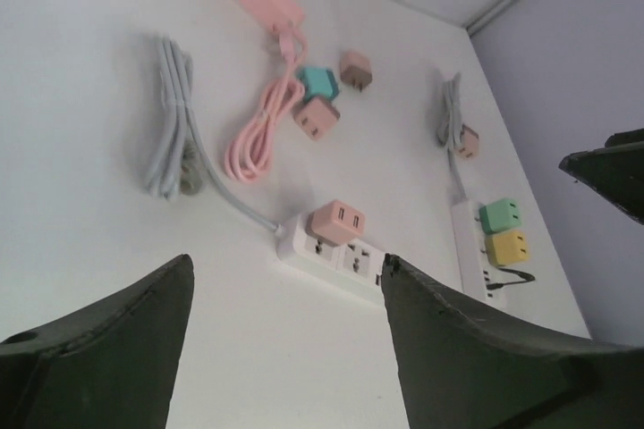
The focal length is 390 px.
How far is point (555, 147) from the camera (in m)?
0.76
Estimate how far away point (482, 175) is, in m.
0.67
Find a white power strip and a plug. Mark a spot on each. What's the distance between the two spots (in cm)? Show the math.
White power strip: at (348, 265), depth ~ 40.4 cm
Plug: at (318, 115), depth ~ 46.9 cm
Gap in the image plane ~ 17.7 cm
Depth gap = 46.9 - 40.4 = 6.5 cm
Total distance = sqrt(gap in the image plane**2 + depth gap**2) = sqrt(17.7**2 + 6.5**2) = 18.9 cm
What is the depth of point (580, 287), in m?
0.73
